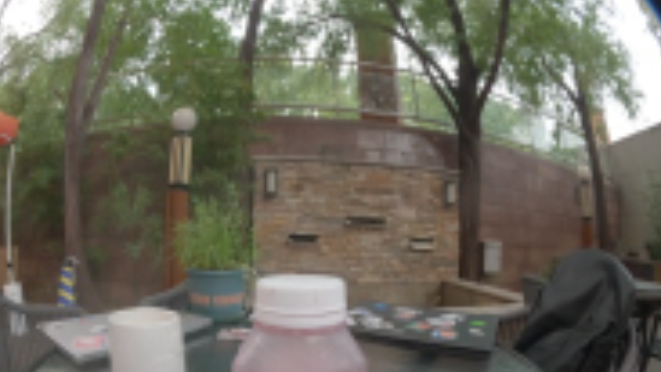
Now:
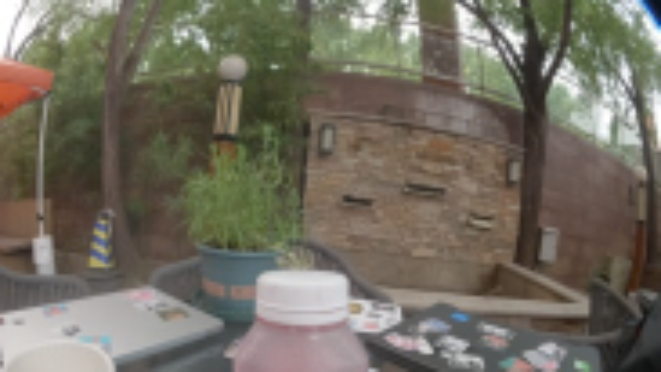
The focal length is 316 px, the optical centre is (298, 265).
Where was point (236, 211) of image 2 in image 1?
[213, 242]
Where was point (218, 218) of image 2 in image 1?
[201, 249]
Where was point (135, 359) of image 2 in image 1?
hidden
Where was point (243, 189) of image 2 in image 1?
[217, 226]
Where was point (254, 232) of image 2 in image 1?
[227, 259]
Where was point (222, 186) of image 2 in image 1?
[202, 227]
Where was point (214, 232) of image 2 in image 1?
[199, 260]
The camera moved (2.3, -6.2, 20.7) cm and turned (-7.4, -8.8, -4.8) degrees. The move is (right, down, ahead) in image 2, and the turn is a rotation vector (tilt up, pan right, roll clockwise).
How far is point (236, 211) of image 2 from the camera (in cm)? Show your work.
Match in image 1: (213, 242)
Lens distortion: small
Without the rotation = (213, 242) rotated by (7.4, 8.8, 4.8) degrees = (266, 197)
Disparity in x = 266 − 236 = 30 px
Pixels from centre = 266 − 298 = -32 px
Depth = (focal length × move right − pixels from centre × move ahead) ÷ disparity = (316 × 2.3 − (-32) × 20.7) ÷ 30 = (726.8 − (-662.4)) ÷ 30 = 1389.2 ÷ 30 = 46.3 cm
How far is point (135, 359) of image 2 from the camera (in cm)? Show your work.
Match in image 1: hidden, so can't triangulate
Estimated depth ≈ 33.4 cm
